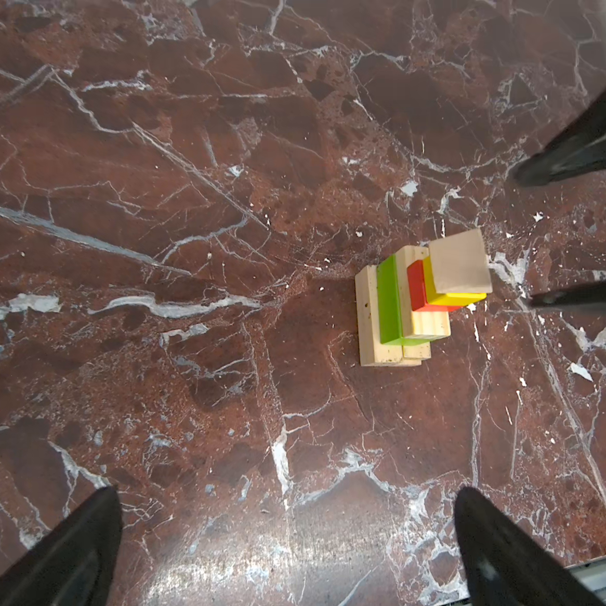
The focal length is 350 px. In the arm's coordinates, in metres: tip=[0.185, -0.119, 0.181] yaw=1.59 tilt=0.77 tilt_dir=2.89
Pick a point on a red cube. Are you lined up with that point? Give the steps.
Red cube: at (416, 284)
Where the gripper would land if lowered straight down: (228, 451)
Offset right in the image ≈ 0.112 m
Offset up in the image ≈ 0.101 m
Image right, in the arm's axes = (cos(yaw), sin(yaw)) = (cos(1.59), sin(1.59)) = (-0.019, 1.000)
Image up, in the arm's axes = (-sin(yaw), cos(yaw)) = (-1.000, -0.019)
Move = offset right × image right + offset up × image up = 0.112 × (-0.019, 1.000) + 0.101 × (-1.000, -0.019) = (-0.103, 0.110) m
New position = tip + move = (0.185, -0.119) + (-0.103, 0.110) = (0.082, -0.009) m
Distance to move = √((-0.103)² + 0.110²) = 0.151 m
Lined up (within 0.02 m)? 0.151 ≥ 0.02, so no
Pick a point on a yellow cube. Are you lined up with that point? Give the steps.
Yellow cube: at (456, 299)
Where the gripper would land if lowered straight down: (228, 451)
Offset right in the image ≈ 0.125 m
Offset up in the image ≈ 0.087 m
Image right, in the arm's axes = (cos(yaw), sin(yaw)) = (cos(1.59), sin(1.59)) = (-0.019, 1.000)
Image up, in the arm's axes = (-sin(yaw), cos(yaw)) = (-1.000, -0.019)
Move = offset right × image right + offset up × image up = 0.125 × (-0.019, 1.000) + 0.087 × (-1.000, -0.019) = (-0.089, 0.123) m
New position = tip + move = (0.185, -0.119) + (-0.089, 0.123) = (0.096, 0.004) m
Distance to move = √((-0.089)² + 0.123²) = 0.152 m
Lined up (within 0.02 m)? 0.152 ≥ 0.02, so no
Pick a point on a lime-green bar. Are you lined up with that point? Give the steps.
Lime-green bar: at (390, 302)
Where the gripper would land if lowered straight down: (228, 451)
Offset right in the image ≈ 0.112 m
Offset up in the image ≈ 0.100 m
Image right, in the arm's axes = (cos(yaw), sin(yaw)) = (cos(1.59), sin(1.59)) = (-0.019, 1.000)
Image up, in the arm's axes = (-sin(yaw), cos(yaw)) = (-1.000, -0.019)
Move = offset right × image right + offset up × image up = 0.112 × (-0.019, 1.000) + 0.100 × (-1.000, -0.019) = (-0.102, 0.110) m
New position = tip + move = (0.185, -0.119) + (-0.102, 0.110) = (0.083, -0.009) m
Distance to move = √((-0.102)² + 0.110²) = 0.150 m
Lined up (within 0.02 m)? 0.150 ≥ 0.02, so no
